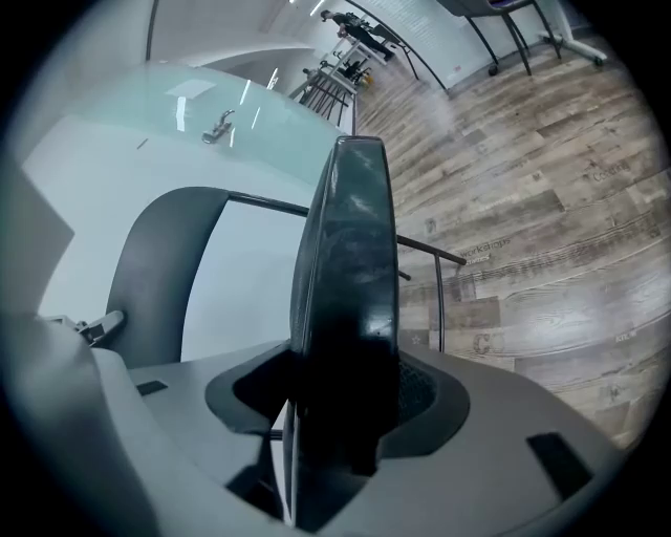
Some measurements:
- Next: point (437, 328) or point (284, 228), which is closer to the camera?
= point (437, 328)
- Measure the straight-line distance from point (284, 228) to point (437, 328). [centimetres]
= 79.5
- What's the depth to point (213, 176), in centimetres?
= 56.5
- Could you estimate how far point (471, 192) is from the camera, in centimetres?
= 52.0
- How far apart, point to point, are point (417, 132) and point (471, 192), in centimetres?
= 69.4
- In this picture, how far from the camera is point (423, 296), in centimetres?
= 61.5
- depth from camera for point (289, 269)
[centimetres]
= 69.9
- Can you tell how far point (417, 132) is from the camera, in centimetres?
= 83.9
